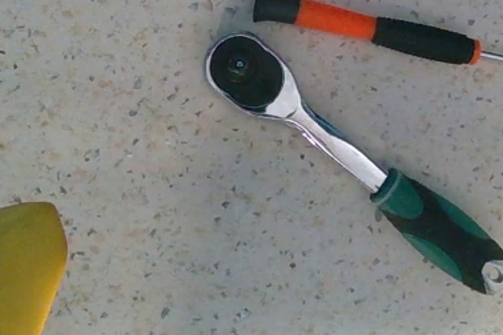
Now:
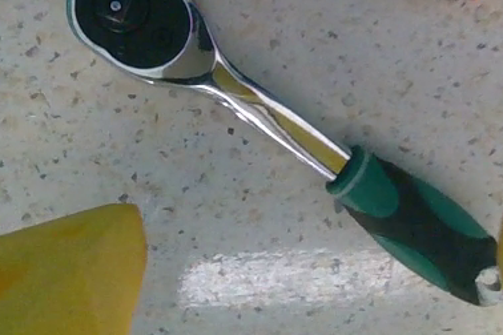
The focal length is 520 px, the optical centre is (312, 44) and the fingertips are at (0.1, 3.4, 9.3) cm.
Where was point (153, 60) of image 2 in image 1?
[258, 102]
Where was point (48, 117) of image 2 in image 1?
[178, 143]
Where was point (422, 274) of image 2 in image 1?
[441, 266]
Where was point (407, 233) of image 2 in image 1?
[429, 230]
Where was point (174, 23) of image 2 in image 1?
[273, 77]
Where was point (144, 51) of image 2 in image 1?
[252, 96]
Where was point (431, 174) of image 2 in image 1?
[447, 193]
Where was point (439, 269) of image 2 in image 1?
[453, 259]
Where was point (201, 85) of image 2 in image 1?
[289, 119]
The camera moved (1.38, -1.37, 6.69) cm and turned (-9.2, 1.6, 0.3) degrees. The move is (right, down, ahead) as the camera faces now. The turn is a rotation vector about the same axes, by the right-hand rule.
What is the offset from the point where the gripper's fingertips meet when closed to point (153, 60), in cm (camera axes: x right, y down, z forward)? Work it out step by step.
Same point in image 1: (258, 102)
Lens distortion: small
With the camera's turn undone = (258, 102) rotated by (9.2, -1.6, -0.3) degrees = (244, 19)
Disparity in x = 244 - 153 = 91 px
Pixels from centre = 244 - 312 = -68 px
Depth = (focal length · move right - pixels from centre · move ahead) / disparity = (520 · 1.38 - (-68) · 6.69) / 91 = (717.6 - (-454.92)) / 91 = 1172.52 / 91 = 12.9 cm
Right of the camera = (x - centre x) · depth / focal length = (153 - 312) · 12.9 / 520 = -3.9 cm
Down from the camera = (y - centre y) · depth / focal length = (60 - 44) · 12.9 / 520 = 0.4 cm
From the fingertips = (right, down, depth) - fingertips = (-3.9, 0.4, 12.9) - (0.1, 3.4, 9.3) = (-4.0, -3.0, 3.6) cm
Between the fingers? no
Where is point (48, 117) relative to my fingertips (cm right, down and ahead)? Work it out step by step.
Same point in image 1: (178, 143)
Lens distortion: small
With the camera's turn undone = (178, 143) rotated by (9.2, -1.6, -0.3) degrees = (165, 59)
Disparity in x = 165 - 48 = 117 px
Pixels from centre = 165 - 312 = -147 px
Depth = (focal length · move right - pixels from centre · move ahead) / disparity = (520 · 1.38 - (-147) · 6.69) / 117 = (717.6 - (-983.43)) / 117 = 1701.03 / 117 = 14.5 cm
Right of the camera = (x - centre x) · depth / focal length = (48 - 312) · 14.5 / 520 = -7.4 cm
Down from the camera = (y - centre y) · depth / focal length = (117 - 44) · 14.5 / 520 = 2.0 cm
From the fingertips = (right, down, depth) - fingertips = (-7.4, 2.0, 14.5) - (0.1, 3.4, 9.3) = (-7.5, -1.4, 5.2) cm
Between the fingers? no
